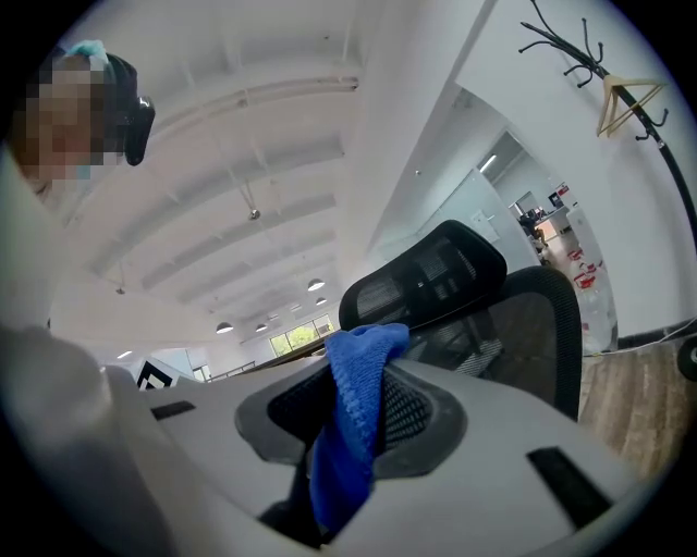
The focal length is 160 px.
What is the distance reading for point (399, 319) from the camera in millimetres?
344

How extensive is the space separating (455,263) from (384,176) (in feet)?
6.810

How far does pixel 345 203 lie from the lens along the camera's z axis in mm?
3411

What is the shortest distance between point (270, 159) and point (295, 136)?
1.728 feet

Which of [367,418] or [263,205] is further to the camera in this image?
[263,205]

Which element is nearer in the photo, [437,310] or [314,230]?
[437,310]

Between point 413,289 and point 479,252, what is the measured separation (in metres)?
0.152

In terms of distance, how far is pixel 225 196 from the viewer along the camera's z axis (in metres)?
2.275

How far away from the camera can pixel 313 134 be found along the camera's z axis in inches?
80.79

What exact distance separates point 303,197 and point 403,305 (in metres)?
3.580

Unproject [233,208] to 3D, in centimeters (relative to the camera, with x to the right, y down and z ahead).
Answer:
(-224.2, -129.1, 258.8)

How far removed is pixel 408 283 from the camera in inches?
13.48

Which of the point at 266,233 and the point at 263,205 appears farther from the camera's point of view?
the point at 266,233

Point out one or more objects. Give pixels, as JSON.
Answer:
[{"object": "cloth", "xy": [354, 419]}]

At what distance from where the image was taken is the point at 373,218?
8.650 ft

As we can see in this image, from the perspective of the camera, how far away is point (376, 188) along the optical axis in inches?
86.21

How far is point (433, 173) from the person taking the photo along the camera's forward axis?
2.891 metres

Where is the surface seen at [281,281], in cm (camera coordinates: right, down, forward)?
(-246.6, 16.0, 546.2)
